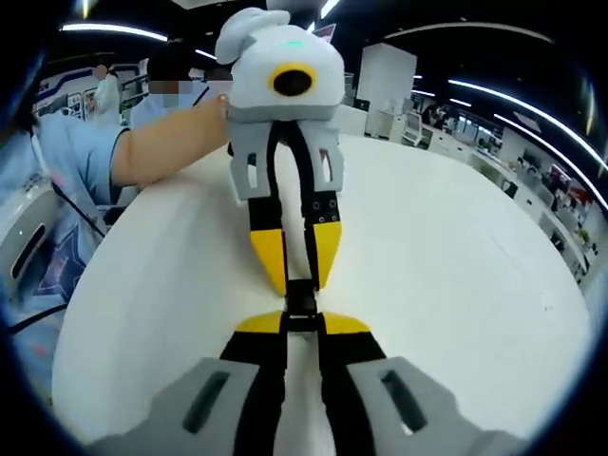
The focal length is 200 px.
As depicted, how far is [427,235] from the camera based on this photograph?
0.762 ft

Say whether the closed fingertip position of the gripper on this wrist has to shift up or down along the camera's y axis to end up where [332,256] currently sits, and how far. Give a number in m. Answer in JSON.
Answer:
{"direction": "up", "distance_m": 0.034}

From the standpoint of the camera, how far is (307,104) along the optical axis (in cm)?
10.7

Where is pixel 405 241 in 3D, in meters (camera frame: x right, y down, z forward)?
(0.119, 0.018, 0.217)

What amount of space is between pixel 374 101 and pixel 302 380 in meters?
5.124

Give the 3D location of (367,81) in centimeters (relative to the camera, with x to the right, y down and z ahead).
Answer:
(149.5, -348.3, 368.9)

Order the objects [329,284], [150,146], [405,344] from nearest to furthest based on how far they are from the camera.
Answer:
1. [405,344]
2. [329,284]
3. [150,146]

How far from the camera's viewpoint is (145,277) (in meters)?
0.136

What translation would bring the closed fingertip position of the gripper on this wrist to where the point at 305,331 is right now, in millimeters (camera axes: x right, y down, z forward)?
(-11, 14, -6)

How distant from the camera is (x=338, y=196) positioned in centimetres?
27.9

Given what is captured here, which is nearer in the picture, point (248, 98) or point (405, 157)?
point (248, 98)

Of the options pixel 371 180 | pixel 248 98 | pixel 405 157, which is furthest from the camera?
pixel 405 157

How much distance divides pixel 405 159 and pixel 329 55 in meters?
0.521

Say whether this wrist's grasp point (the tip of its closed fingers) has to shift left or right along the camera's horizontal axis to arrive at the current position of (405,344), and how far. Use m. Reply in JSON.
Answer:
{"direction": "right", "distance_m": 0.066}

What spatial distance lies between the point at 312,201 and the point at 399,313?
117 millimetres

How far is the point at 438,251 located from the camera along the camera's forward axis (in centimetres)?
20.9

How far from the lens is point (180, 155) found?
0.772 ft

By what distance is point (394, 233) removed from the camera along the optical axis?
228 mm

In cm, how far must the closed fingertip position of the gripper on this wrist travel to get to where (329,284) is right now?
3.7

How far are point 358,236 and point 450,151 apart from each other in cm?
285.9

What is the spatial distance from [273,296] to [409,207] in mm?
248

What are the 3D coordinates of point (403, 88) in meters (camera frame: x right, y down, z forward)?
(2.291, -3.208, 3.416)

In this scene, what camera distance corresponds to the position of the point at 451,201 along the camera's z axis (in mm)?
332

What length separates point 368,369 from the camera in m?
0.055

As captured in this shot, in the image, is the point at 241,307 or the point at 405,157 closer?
the point at 241,307

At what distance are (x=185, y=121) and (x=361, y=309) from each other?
1.002 ft
